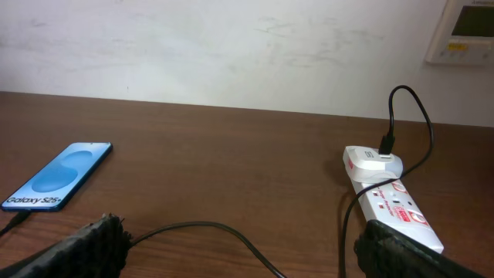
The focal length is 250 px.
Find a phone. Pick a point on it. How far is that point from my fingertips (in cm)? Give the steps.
Where the fingertips would meet: pixel (244, 230), depth ≈ 9.5 cm
Phone: pixel (45, 193), depth ≈ 32.8 cm
Forward = object depth - fingertip depth = 32.8 - 9.5 = 23.3 cm
Right of the fingertips ≈ -26.4 cm
Down from the fingertips ≈ 3.9 cm
Distance = √(forward² + right² + down²) = √(23.3² + (-26.4)² + 3.9²) = 35.4 cm
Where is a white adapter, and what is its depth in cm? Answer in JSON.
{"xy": [388, 205], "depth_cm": 31.1}
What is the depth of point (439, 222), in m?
0.33
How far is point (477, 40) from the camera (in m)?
0.50
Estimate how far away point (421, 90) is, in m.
0.57
